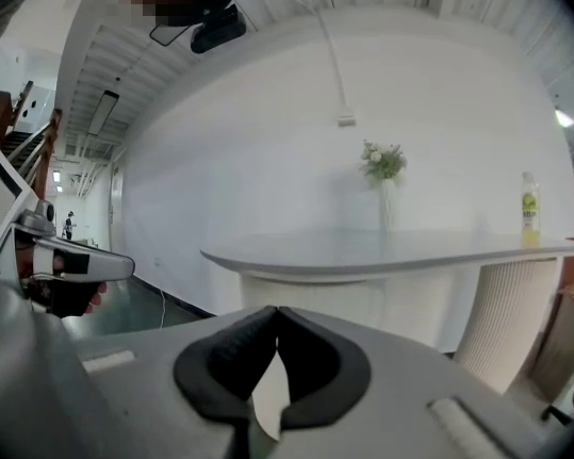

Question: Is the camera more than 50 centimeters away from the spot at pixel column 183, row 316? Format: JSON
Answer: {"estimate": true}

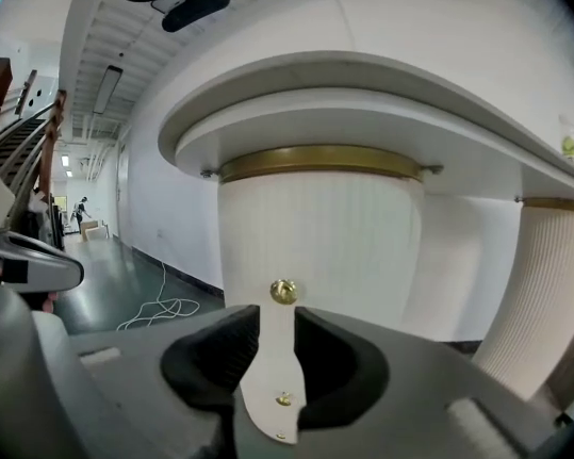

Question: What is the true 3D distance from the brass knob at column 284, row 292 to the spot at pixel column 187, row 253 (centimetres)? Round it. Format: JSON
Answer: {"estimate_cm": 129}

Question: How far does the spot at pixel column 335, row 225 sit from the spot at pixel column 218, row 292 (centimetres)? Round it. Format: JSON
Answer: {"estimate_cm": 115}

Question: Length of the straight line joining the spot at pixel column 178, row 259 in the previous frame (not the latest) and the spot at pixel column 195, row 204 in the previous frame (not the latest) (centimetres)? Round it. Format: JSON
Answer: {"estimate_cm": 52}

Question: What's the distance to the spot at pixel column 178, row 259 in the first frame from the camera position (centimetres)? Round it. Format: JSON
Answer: {"estimate_cm": 121}

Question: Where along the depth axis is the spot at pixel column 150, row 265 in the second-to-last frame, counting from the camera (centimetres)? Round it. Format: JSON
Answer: {"estimate_cm": 143}

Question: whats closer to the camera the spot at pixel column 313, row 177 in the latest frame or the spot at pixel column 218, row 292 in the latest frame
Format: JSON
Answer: {"estimate": "spot at pixel column 313, row 177 in the latest frame"}

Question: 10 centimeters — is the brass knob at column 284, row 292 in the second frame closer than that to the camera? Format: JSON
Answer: {"estimate": false}

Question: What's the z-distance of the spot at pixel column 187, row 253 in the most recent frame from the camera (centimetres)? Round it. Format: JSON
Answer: {"estimate_cm": 116}

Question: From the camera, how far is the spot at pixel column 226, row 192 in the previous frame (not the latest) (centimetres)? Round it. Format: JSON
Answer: {"estimate_cm": 98}

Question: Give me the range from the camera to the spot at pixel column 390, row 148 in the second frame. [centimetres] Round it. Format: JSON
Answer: {"estimate_cm": 13}

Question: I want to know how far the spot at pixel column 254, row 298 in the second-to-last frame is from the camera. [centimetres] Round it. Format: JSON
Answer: {"estimate_cm": 30}

